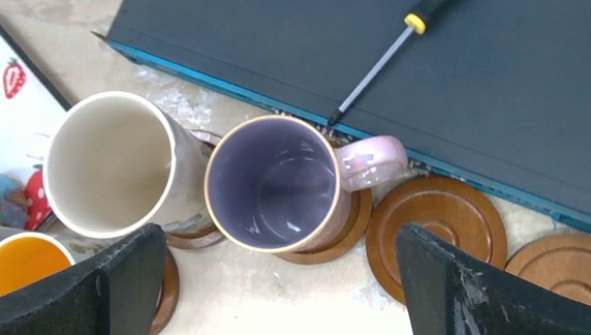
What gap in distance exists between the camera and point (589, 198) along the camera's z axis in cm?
31.5

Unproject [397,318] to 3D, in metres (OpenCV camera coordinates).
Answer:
(0.083, 0.124, 0.365)

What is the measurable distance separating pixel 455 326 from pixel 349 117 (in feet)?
0.877

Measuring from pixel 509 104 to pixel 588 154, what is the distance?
63mm

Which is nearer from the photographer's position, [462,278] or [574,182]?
[462,278]

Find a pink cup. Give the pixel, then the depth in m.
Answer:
[283, 183], 0.383 m

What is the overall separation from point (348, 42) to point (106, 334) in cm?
31.4

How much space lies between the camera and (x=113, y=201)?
12.67 inches

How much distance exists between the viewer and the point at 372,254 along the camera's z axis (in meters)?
0.369

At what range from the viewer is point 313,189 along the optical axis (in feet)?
1.253

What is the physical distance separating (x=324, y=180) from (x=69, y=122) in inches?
7.74

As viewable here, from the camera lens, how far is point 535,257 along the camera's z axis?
34.4 centimetres

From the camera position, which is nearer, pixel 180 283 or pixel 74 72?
pixel 180 283

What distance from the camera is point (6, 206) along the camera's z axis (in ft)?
1.354

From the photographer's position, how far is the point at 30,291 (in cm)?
8.8

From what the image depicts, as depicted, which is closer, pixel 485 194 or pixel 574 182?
pixel 574 182

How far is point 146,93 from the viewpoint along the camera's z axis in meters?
0.445

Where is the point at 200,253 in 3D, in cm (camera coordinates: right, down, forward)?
(-8.7, 7.9, 40.6)
